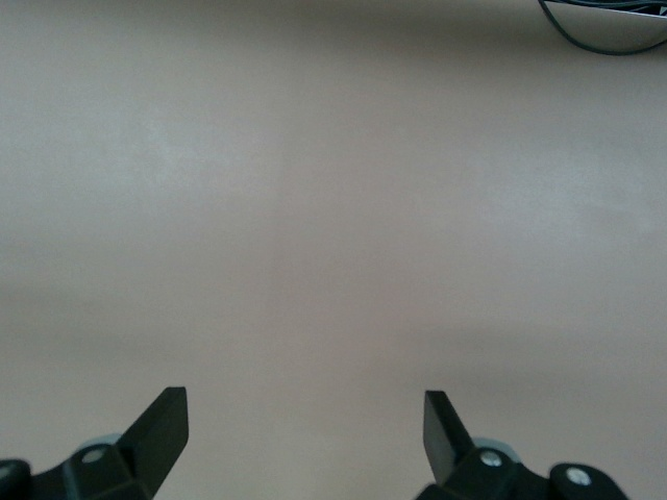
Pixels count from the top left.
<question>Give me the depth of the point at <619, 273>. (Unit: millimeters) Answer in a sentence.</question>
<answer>The estimated depth of the point at <619, 273> from the camera is 622 mm.</answer>
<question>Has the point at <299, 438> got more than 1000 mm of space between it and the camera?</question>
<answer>no</answer>
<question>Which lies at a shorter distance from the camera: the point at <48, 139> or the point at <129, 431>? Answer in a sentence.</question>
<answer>Between the point at <48, 139> and the point at <129, 431>, the lens is nearest to the point at <129, 431>.</answer>
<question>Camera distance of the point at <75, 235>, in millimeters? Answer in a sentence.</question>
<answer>The camera is separated from the point at <75, 235> by 603 mm.</answer>
